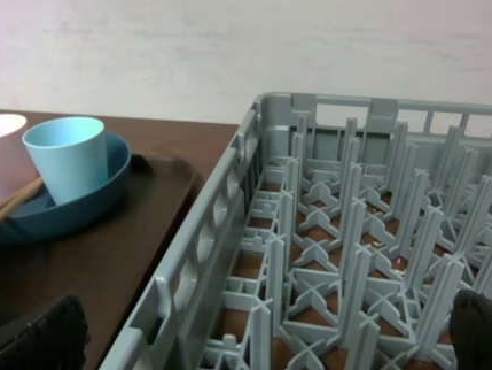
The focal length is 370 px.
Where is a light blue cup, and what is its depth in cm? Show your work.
Pixel: (80, 163)
Opposite edges: (39, 171), (104, 138)
Apparent size = sqrt((104 - 39)**2 + (171 - 138)**2) = 73 px
Real size ~ 6.9 cm
Distance = focal length * real size / apparent size = 370 * 6.9 / 73 = 35.0 cm
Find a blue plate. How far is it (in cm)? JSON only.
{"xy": [41, 221], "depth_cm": 33.7}
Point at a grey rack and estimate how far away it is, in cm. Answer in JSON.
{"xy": [404, 214], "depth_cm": 33.9}
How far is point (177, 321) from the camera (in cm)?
20.9
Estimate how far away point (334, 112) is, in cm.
50.3
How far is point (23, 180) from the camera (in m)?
0.394
